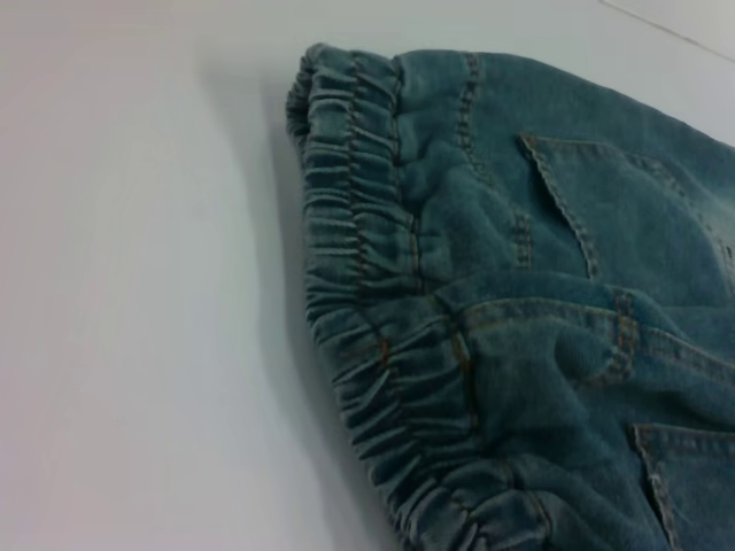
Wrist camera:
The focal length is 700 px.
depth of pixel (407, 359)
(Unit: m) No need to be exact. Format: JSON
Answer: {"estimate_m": 0.24}
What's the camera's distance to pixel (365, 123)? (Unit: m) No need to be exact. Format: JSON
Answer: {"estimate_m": 0.28}
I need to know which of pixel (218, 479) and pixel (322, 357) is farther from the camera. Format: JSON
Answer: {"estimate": "pixel (322, 357)"}
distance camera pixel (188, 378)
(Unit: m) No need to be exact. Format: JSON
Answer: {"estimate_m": 0.22}
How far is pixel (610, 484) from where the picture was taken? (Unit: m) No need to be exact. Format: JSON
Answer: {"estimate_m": 0.25}
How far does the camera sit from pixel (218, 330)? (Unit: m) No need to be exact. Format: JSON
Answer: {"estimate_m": 0.23}
